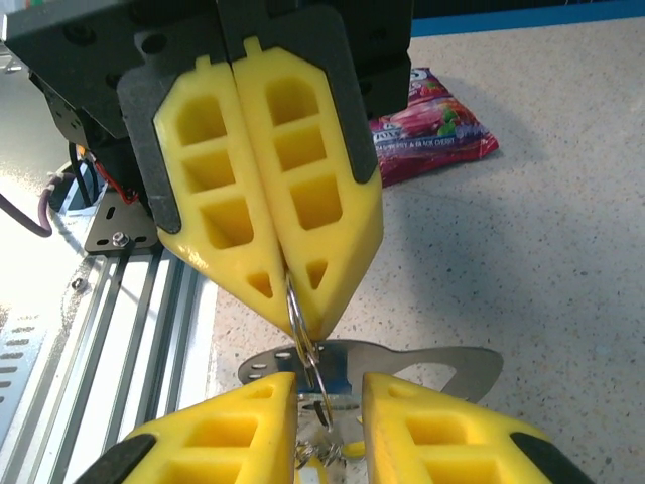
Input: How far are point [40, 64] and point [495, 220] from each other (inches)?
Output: 13.2
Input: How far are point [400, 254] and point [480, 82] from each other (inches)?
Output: 10.9
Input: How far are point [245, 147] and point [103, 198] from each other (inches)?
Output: 14.3
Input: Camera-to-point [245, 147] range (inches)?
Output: 3.4
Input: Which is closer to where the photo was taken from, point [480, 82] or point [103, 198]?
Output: point [103, 198]
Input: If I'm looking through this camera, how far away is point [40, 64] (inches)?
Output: 3.8
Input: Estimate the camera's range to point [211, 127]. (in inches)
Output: 3.7
